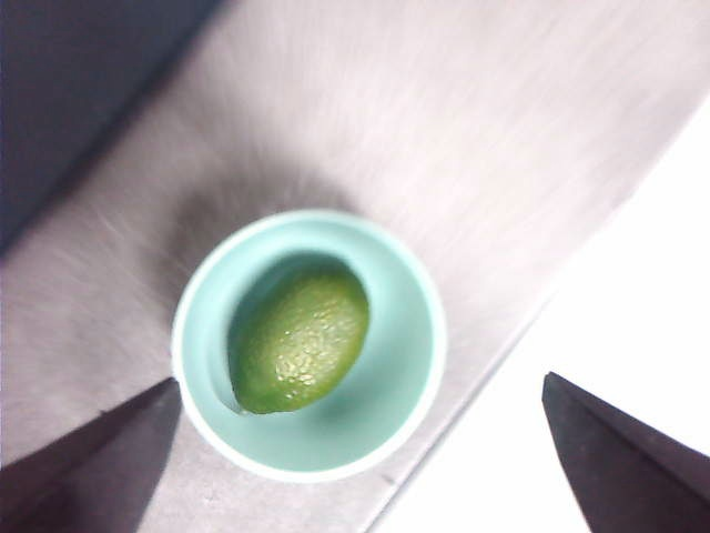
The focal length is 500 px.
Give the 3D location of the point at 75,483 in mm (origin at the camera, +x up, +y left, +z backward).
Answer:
(-36, 48, -85)

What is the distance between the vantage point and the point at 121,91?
25.9 centimetres

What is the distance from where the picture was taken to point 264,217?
0.913ft

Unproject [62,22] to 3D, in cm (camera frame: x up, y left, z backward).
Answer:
(12.2, 15.1, -25.2)

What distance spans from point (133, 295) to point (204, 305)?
2.27 inches

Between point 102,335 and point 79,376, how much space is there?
24 millimetres

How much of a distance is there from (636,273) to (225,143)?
0.262 metres

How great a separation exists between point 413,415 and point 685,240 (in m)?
0.222

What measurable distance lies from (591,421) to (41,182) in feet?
0.881

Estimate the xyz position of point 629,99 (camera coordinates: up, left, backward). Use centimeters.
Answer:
(10.4, -16.6, -31.5)

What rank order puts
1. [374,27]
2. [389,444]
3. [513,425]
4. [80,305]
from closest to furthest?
[389,444]
[80,305]
[374,27]
[513,425]

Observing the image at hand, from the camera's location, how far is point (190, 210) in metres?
0.270

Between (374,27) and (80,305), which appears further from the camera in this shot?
(374,27)

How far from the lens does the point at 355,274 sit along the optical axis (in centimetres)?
25.5

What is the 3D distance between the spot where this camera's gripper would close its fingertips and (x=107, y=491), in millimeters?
58

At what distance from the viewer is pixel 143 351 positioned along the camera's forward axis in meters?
0.268

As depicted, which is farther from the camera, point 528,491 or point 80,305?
point 528,491

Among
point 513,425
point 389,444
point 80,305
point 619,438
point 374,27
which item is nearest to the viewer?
point 619,438

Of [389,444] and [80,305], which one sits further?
[80,305]

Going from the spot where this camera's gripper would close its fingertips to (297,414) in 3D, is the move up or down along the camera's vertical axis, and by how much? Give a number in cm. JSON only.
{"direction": "down", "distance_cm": 4.7}

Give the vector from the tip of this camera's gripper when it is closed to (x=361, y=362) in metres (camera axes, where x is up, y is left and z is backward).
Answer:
(-0.022, 0.002, -0.150)

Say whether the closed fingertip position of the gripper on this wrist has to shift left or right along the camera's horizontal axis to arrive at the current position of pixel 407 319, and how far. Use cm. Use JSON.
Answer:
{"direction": "right", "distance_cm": 2.1}

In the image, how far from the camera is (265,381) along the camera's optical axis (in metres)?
0.233

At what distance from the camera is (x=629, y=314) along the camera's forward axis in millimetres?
321

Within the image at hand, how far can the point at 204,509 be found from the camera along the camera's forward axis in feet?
0.904

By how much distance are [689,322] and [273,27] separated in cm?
31.3

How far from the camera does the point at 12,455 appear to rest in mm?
257
